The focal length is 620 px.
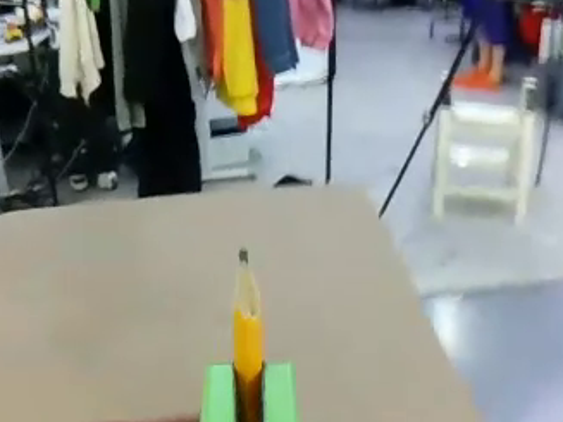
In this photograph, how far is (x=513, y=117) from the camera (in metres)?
2.704

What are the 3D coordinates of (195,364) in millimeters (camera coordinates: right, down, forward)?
(-89, 160, 635)

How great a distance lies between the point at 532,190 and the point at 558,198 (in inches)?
5.90

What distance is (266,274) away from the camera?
0.781m

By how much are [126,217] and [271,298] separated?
30.2 centimetres

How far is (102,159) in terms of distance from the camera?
3.135 metres

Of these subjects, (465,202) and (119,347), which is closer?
(119,347)

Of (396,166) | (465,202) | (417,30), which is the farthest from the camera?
(417,30)

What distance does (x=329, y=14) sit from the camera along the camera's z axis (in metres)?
1.928

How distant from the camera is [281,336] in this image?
0.673m

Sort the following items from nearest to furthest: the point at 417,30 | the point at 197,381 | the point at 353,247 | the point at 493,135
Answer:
the point at 197,381 → the point at 353,247 → the point at 493,135 → the point at 417,30

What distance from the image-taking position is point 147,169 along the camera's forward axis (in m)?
2.085

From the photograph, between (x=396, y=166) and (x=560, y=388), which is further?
(x=396, y=166)

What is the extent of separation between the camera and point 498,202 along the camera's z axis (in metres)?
2.944

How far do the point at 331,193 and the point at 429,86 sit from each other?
3701mm

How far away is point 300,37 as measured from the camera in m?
1.957

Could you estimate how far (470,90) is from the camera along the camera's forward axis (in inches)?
176.32

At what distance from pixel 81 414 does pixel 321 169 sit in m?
2.727

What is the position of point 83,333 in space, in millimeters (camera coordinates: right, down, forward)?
(-226, 140, 683)

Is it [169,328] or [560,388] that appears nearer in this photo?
[169,328]

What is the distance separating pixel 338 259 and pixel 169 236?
240 mm

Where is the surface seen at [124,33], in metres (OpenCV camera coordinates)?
(-0.470, -0.543, 1.812)

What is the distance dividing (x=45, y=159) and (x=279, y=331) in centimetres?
299.8
